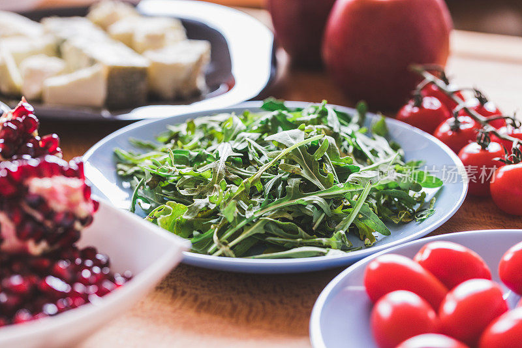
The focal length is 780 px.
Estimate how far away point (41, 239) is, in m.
0.301
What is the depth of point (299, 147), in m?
0.407
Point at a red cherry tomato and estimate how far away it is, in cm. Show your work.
Location: (402, 279)
Opposite edges: (365, 270), (447, 290)
Size in the image = sqrt((447 - 365)**2 + (290 - 270)**2) = 84 px
Actual size ~ 3.5 cm
Depth = focal length * actual size / size in the image = 780 * 3.5 / 84 = 32.5 cm
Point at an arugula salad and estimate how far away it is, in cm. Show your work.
Location: (276, 182)
Opposite edges: (117, 172), (441, 185)
Size in the image = sqrt((441 - 117)**2 + (185 - 172)**2) = 324 px
Actual size ~ 16.9 cm
Depth = focal length * actual size / size in the image = 780 * 16.9 / 324 = 40.7 cm
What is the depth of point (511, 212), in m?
0.437
